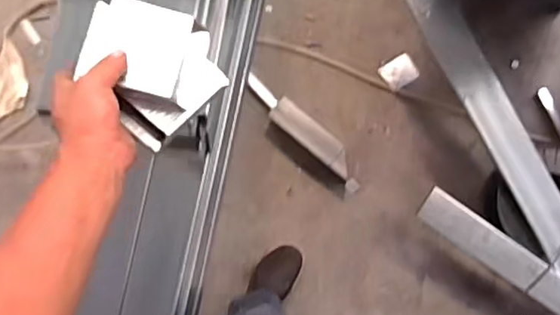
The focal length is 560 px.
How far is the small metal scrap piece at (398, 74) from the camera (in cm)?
144.5
